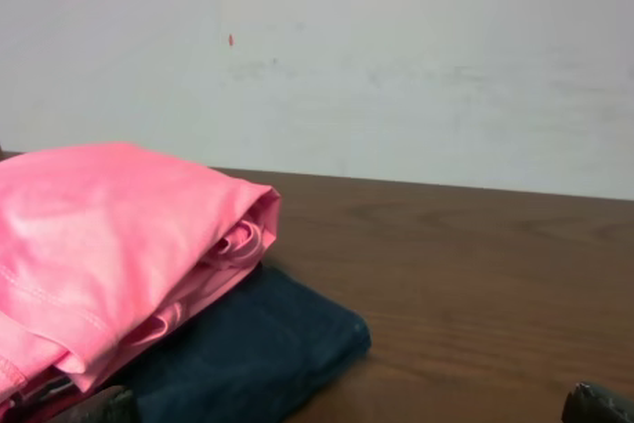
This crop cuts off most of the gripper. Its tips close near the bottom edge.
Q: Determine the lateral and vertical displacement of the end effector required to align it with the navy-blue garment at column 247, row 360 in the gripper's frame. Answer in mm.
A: left by 60 and down by 97
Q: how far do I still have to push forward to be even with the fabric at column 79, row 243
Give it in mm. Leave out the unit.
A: 134
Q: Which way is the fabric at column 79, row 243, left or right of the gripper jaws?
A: left
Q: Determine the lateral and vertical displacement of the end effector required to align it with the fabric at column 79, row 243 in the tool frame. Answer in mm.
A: left by 140 and down by 25
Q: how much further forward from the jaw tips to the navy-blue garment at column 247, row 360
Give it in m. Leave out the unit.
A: 0.132
